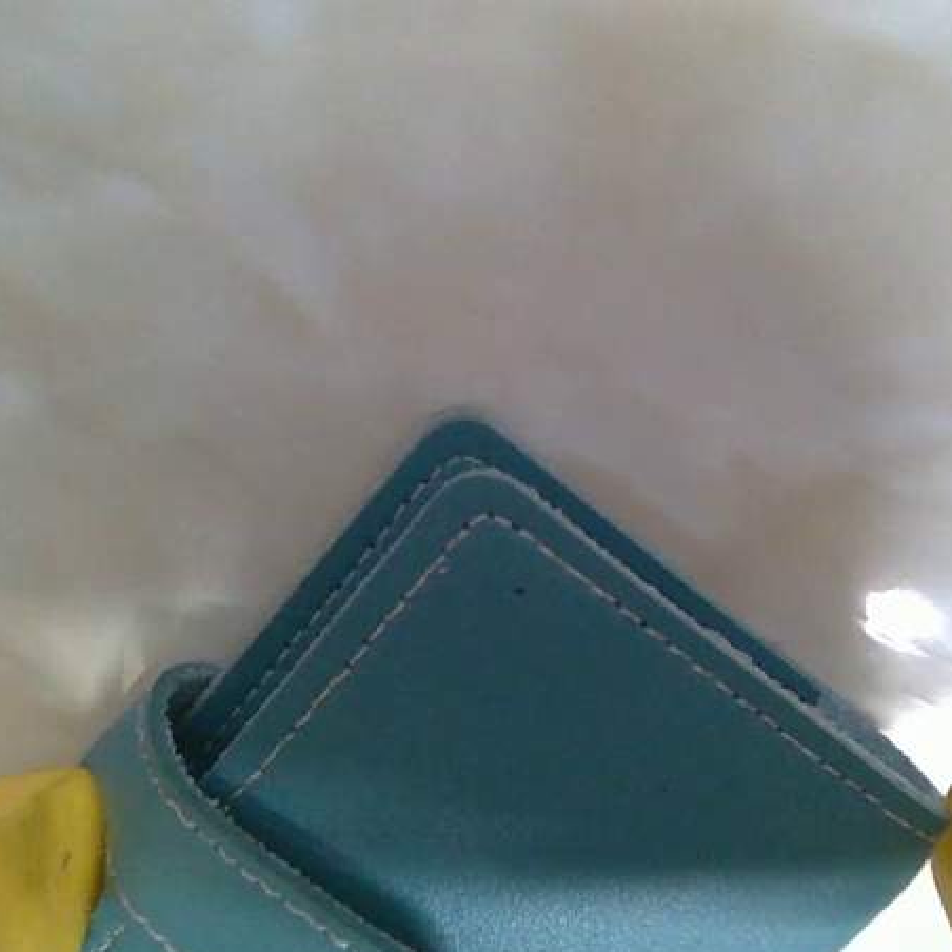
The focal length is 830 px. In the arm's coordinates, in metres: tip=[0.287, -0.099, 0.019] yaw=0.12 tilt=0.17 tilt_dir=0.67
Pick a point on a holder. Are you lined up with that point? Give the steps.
Holder: at (550, 822)
Where the gripper would land: (521, 814)
Offset right in the image: about 0.001 m
Offset up in the image: about 0.008 m
Image right, in the arm's axes = (cos(yaw), sin(yaw)) = (cos(0.12), sin(0.12)) = (0.993, 0.120)
Image up, in the arm's axes = (-sin(yaw), cos(yaw)) = (-0.120, 0.993)
Move = offset right * image right + offset up * image up = 0.001 * (0.993, 0.120) + 0.008 * (-0.120, 0.993) = (0.000, 0.008) m
New position = tip + move = (0.287, -0.099) + (0.000, 0.008) = (0.287, -0.091) m
Length of the move = sqrt(0.000^2 + 0.008^2) = 0.008 m
Lined up (within 0.02 m)? 0.008 < 0.02, so yes
